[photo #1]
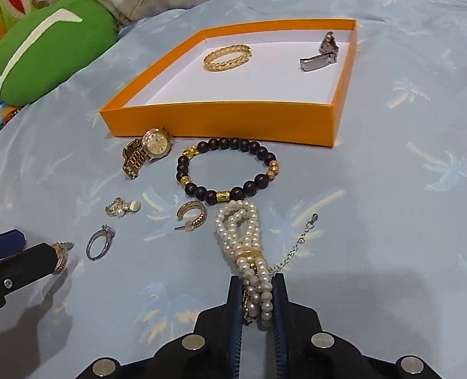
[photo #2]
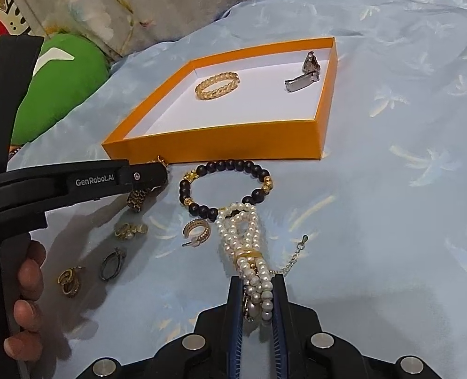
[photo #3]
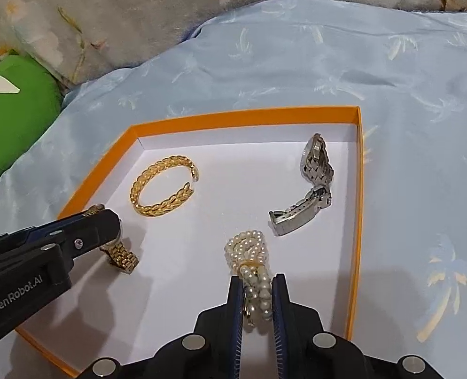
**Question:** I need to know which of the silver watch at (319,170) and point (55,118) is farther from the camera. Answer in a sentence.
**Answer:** Out of the silver watch at (319,170) and point (55,118), the one further from the camera is point (55,118).

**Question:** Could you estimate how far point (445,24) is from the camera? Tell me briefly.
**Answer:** The picture puts point (445,24) at a depth of 24.9 cm.

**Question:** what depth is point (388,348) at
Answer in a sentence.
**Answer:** The estimated depth of point (388,348) from the camera is 10.1 cm.

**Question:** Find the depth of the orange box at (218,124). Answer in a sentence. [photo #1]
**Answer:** The camera sees the orange box at (218,124) at a depth of 20.3 cm.

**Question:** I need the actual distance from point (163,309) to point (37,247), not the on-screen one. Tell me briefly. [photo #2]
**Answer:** The distance from point (163,309) to point (37,247) is 8.1 cm.

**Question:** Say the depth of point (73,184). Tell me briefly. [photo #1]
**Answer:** Point (73,184) lies at roughly 23.4 cm from the camera.

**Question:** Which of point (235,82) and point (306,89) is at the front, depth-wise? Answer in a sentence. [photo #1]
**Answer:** Between point (235,82) and point (306,89), the one that comes first in depth is point (306,89).

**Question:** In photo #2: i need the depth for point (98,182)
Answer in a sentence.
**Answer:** Relative to the camera, point (98,182) sits at a depth of 13.7 cm.

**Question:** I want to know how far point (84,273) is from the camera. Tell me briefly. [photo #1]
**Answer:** The picture puts point (84,273) at a depth of 16.1 cm.

